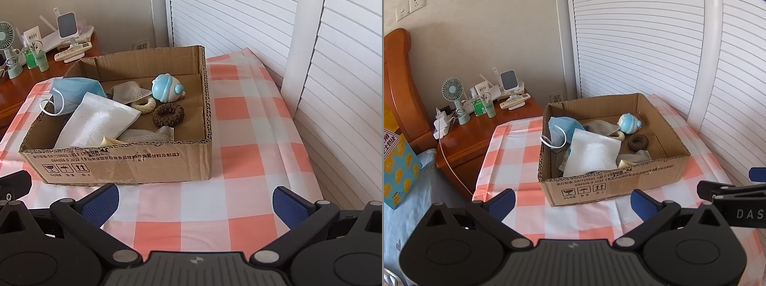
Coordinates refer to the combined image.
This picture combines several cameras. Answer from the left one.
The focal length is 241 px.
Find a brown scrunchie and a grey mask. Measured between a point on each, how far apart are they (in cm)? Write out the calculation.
Brown scrunchie: pixel (168, 114), depth ≈ 37.4 cm
Grey mask: pixel (130, 91), depth ≈ 38.8 cm
Gap in the image plane ≈ 7.8 cm
Depth gap = 38.8 − 37.4 = 1.4 cm
Straight-line distance = √(gap in the image plane² + depth gap²) = √(7.8² + 1.4²) = 7.9 cm
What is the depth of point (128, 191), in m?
0.307
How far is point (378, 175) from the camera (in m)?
0.291
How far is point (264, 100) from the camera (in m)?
0.425
